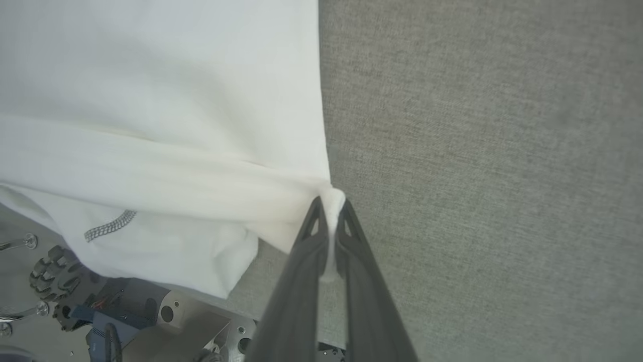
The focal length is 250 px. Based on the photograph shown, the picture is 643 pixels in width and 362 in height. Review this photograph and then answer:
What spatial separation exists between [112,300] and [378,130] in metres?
0.55

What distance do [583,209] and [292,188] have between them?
0.435 ft

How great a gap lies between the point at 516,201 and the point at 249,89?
135mm

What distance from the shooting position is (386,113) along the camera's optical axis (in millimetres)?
118

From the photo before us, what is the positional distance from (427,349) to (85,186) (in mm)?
207

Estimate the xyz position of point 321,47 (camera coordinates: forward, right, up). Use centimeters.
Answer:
(12.0, 0.0, 6.5)

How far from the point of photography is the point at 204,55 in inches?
4.69

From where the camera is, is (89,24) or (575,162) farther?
(89,24)

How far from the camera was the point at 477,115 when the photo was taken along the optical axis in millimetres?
112

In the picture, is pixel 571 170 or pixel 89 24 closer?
pixel 571 170

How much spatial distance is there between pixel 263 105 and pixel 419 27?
80mm

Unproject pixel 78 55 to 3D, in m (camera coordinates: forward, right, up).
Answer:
(0.131, -0.136, 0.069)

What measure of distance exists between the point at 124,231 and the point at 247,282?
3.11 inches

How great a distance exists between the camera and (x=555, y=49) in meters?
0.10

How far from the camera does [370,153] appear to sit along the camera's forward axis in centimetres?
12.1

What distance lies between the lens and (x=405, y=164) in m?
0.12

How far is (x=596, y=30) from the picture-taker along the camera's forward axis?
10.2cm

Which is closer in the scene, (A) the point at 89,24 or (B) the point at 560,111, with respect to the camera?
(B) the point at 560,111

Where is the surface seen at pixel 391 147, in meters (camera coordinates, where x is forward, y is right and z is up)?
(0.119, 0.033, 0.015)

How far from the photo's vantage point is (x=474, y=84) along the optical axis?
0.11 metres

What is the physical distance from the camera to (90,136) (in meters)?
0.13
